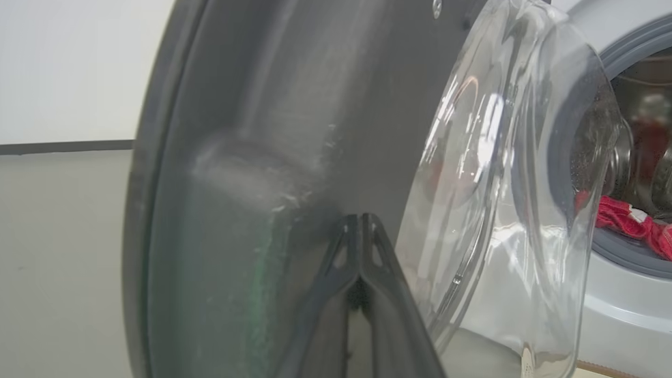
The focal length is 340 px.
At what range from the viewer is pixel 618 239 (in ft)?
1.415

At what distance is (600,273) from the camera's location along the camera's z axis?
448mm

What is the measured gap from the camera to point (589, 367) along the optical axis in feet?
1.527

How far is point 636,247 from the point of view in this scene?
42.2 centimetres

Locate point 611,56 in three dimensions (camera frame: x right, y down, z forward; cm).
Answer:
(31.5, -15.1, 33.8)

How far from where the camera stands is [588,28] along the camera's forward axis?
0.341 m

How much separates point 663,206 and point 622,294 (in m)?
0.344

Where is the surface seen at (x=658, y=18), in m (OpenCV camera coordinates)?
(0.342, -0.181, 0.301)

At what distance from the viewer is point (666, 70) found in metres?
0.515

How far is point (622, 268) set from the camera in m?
0.428

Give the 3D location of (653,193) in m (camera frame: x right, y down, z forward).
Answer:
(0.657, 0.012, 0.621)

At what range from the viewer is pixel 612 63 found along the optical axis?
1.115ft

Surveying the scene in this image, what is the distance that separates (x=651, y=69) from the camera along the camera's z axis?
52.7 centimetres
